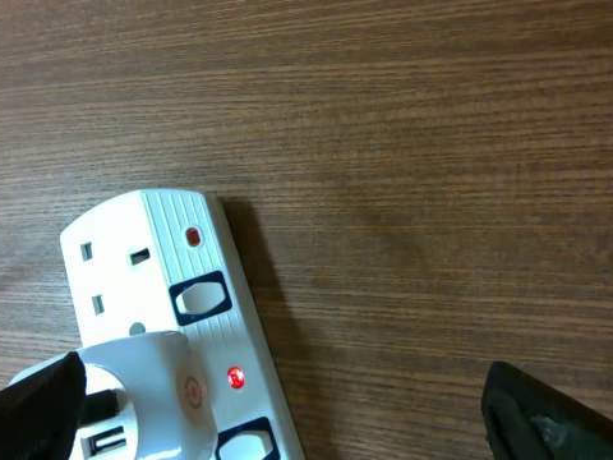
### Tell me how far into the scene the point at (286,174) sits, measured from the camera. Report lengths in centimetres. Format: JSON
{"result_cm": 17.4}

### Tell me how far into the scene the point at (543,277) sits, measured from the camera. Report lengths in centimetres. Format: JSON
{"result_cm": 14.6}

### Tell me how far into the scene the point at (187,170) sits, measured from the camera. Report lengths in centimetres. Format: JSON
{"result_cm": 18.6}

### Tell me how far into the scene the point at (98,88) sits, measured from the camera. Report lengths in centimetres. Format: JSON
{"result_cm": 20.6}

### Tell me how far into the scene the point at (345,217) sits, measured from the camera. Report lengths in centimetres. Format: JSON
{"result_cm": 16.5}

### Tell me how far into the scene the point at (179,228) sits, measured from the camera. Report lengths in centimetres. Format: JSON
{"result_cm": 15.8}

